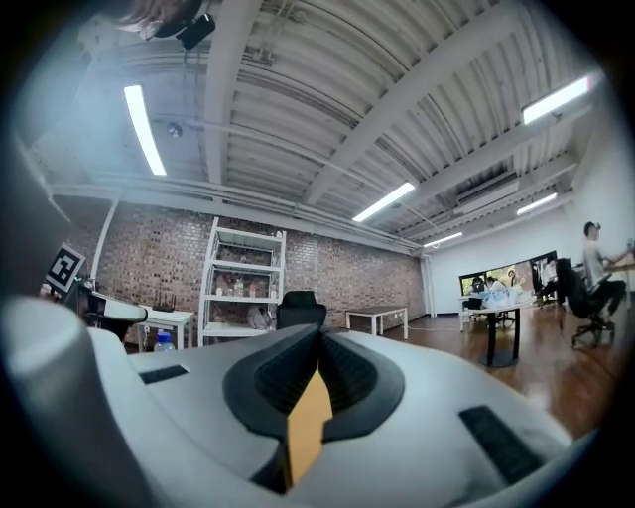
Q1. How much more distant from the viewpoint is the spot at pixel (317, 182) than the spot at pixel (251, 326)?
A) 0.56 metres B) 1.07 metres
A1. A

Q2. Who's closer to the camera, the spot at pixel (284, 302) or the spot at pixel (406, 227)?
A) the spot at pixel (406, 227) B) the spot at pixel (284, 302)
A2. B

Q3. Please compute the straight-line distance between the spot at pixel (324, 227) and the spot at pixel (406, 227).
A) 2.81 metres B) 5.64 metres
A3. A

Q4. How much farther than the spot at pixel (324, 227) is the spot at pixel (398, 301) from the camera?
A) 0.45 metres B) 0.76 metres
A4. B

